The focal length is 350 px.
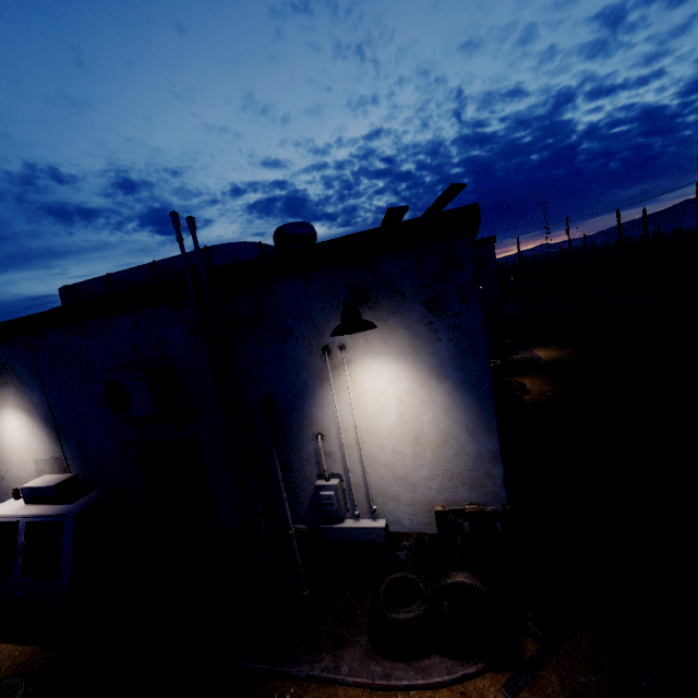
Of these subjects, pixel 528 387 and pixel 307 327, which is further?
pixel 528 387

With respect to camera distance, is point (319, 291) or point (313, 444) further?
point (313, 444)

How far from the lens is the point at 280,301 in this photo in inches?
158

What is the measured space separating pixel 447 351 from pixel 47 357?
18.7 feet

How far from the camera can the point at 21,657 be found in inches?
177

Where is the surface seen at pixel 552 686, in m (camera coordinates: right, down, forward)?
(1.79, 2.97, 3.07)

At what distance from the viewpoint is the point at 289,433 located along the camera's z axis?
4289 millimetres

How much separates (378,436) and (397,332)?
1223mm

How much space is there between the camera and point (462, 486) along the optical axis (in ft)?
12.5

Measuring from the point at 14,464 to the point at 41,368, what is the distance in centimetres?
197

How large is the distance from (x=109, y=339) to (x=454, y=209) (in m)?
4.69

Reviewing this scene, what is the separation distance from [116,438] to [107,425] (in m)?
0.23

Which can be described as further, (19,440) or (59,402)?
(19,440)

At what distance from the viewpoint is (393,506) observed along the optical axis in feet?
13.4

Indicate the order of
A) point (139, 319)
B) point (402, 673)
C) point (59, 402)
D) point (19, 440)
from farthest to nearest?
point (19, 440) → point (59, 402) → point (139, 319) → point (402, 673)

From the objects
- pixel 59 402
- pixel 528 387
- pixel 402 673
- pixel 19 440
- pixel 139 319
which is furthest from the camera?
pixel 528 387

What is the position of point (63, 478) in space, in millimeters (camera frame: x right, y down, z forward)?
(-4293, 1946, 5254)

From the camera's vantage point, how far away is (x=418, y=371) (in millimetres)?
3729

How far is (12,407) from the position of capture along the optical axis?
5578 millimetres

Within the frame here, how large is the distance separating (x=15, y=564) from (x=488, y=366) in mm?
6786

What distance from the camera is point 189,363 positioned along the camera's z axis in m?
4.51

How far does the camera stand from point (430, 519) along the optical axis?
399 cm

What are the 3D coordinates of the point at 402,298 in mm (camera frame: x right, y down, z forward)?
(563, -529, 3639)
